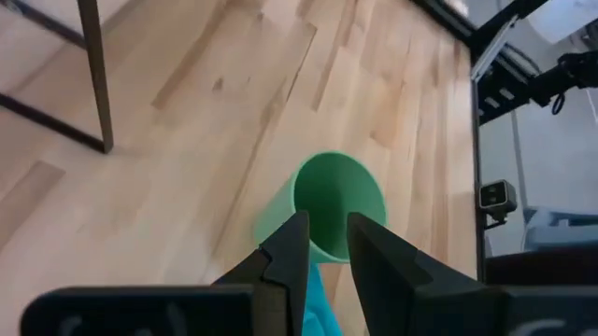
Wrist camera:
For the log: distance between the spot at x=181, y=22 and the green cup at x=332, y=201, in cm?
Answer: ~24.9 centimeters
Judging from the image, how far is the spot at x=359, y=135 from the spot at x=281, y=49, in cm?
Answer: ~14.8 centimeters
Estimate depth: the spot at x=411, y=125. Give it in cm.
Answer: ~45.6 centimeters
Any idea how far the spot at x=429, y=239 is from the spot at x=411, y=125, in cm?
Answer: ~16.8 centimeters
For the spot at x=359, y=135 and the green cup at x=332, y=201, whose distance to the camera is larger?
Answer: the spot at x=359, y=135
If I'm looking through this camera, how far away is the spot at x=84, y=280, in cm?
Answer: ~22.5 centimeters
